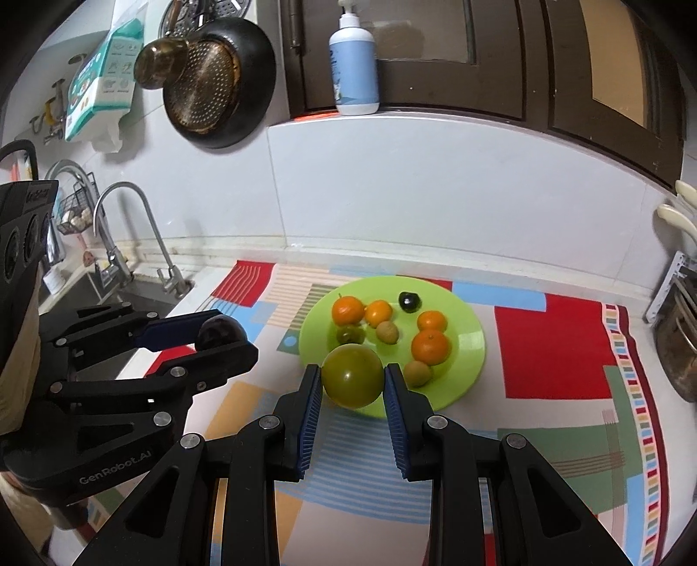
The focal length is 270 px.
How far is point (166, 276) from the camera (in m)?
0.497
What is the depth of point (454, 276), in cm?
37.6
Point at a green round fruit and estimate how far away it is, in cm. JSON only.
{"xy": [352, 370], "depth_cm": 10.5}
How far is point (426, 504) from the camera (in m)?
0.172
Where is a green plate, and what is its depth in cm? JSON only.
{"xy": [453, 376], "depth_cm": 25.9}
